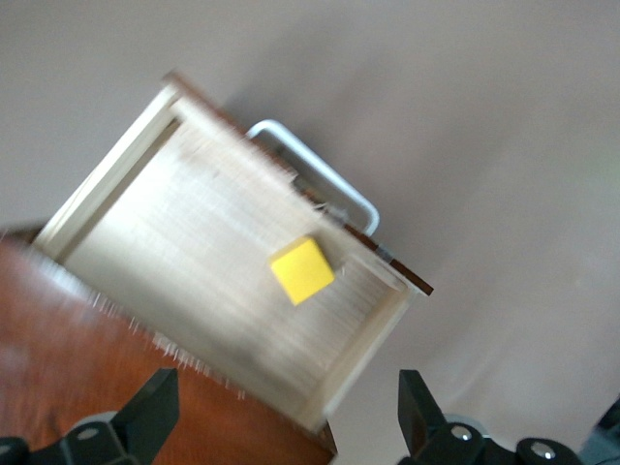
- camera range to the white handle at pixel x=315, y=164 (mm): 407
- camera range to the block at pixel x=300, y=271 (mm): 380
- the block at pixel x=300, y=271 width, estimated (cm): 5.3
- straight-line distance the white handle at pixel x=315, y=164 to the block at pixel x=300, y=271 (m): 0.118
